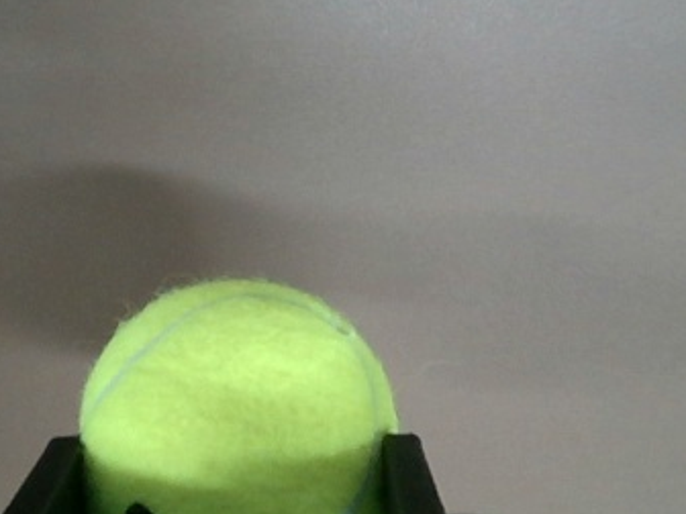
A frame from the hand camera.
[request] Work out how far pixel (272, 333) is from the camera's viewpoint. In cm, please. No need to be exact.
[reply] Around 15 centimetres
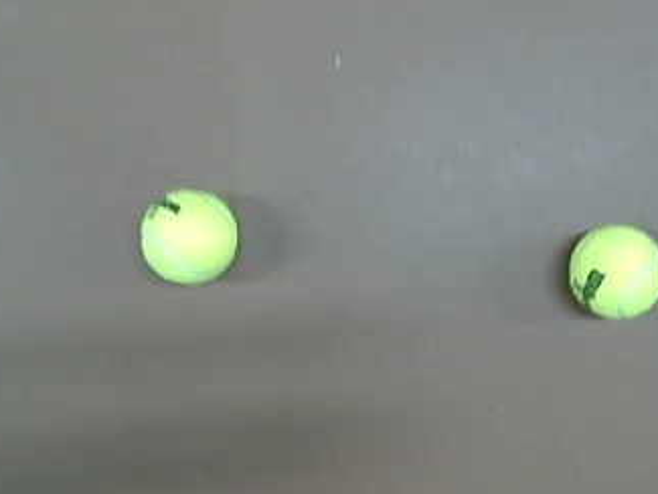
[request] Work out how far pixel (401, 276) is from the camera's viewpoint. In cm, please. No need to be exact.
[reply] Around 60 centimetres
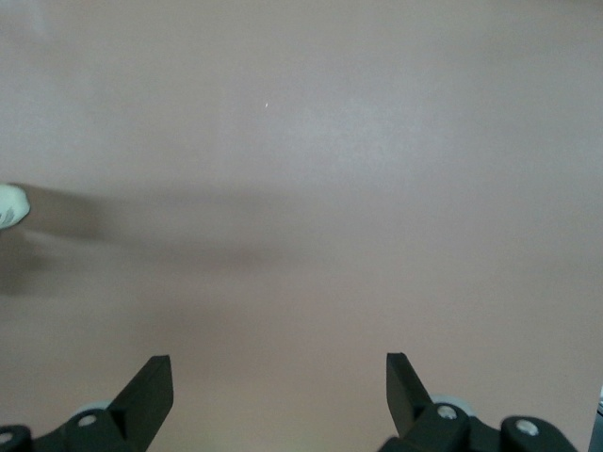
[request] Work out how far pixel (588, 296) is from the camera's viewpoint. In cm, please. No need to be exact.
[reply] Around 67 centimetres
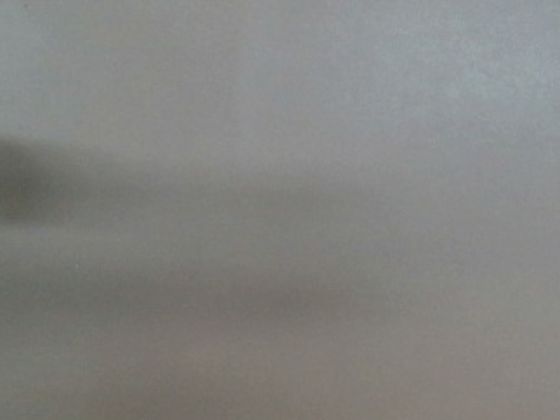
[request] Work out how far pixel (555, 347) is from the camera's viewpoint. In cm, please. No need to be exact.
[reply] Around 64 centimetres
